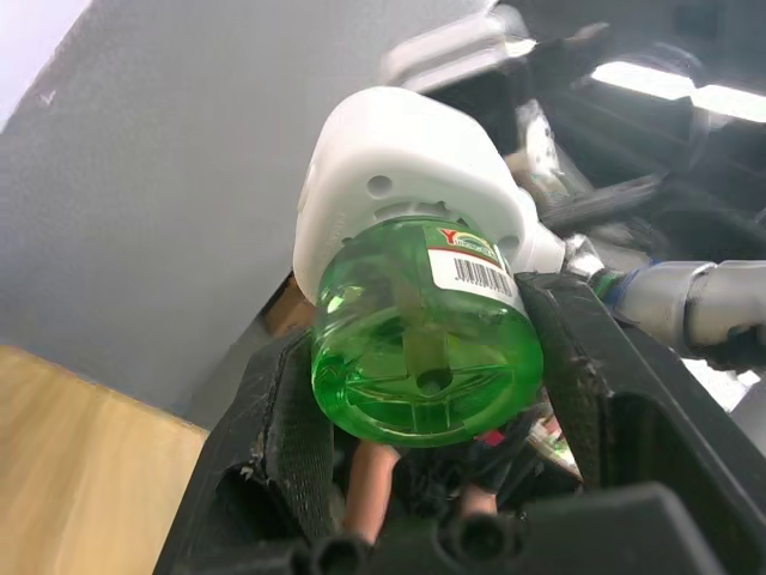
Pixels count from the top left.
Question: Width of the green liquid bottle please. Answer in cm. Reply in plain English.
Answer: Maybe 3.9 centimetres.

